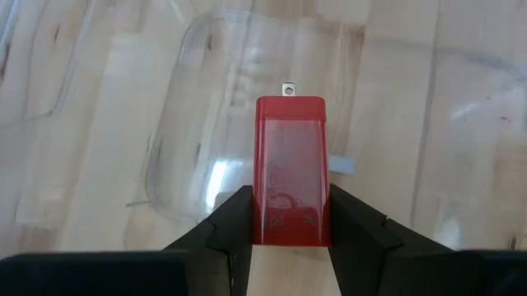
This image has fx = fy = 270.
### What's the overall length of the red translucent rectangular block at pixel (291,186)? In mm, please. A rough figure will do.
57 millimetres.

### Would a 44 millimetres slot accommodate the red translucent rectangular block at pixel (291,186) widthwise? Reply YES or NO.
YES.

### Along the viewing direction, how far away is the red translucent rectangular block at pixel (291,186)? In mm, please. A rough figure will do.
97 millimetres.

